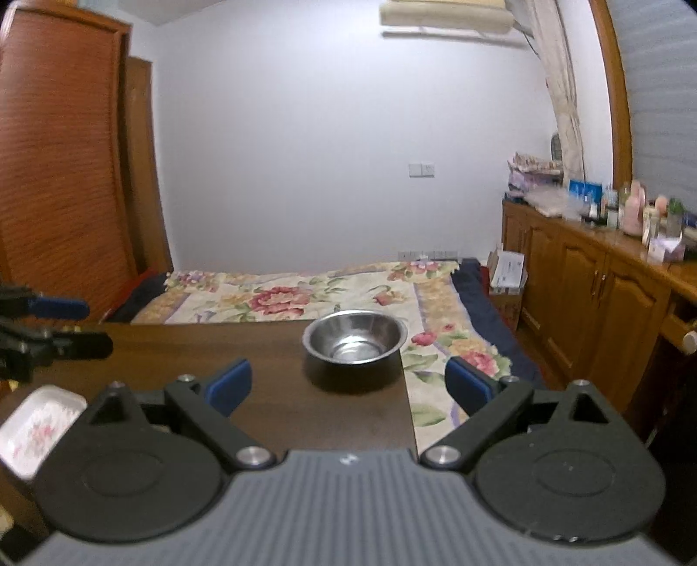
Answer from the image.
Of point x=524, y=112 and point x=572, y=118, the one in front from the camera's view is point x=572, y=118.
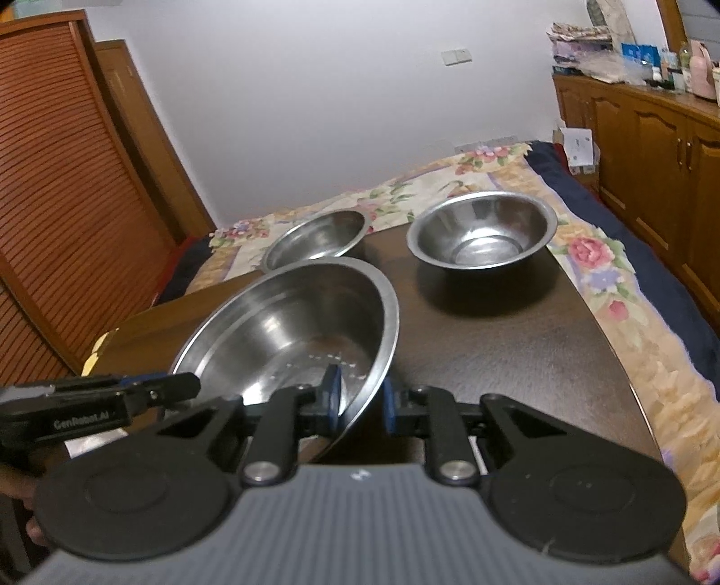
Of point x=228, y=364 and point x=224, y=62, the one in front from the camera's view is point x=228, y=364.
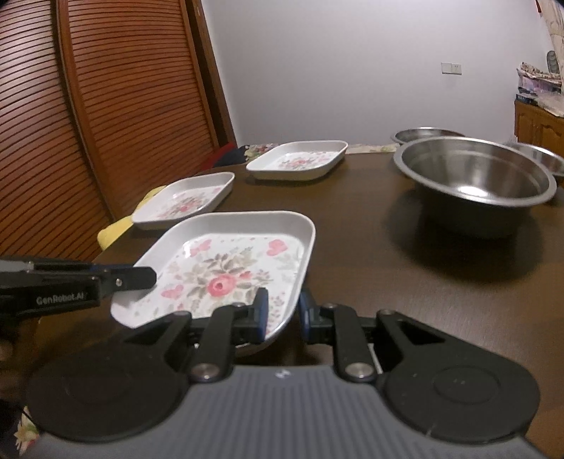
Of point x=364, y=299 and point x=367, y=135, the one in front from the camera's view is point x=364, y=299.
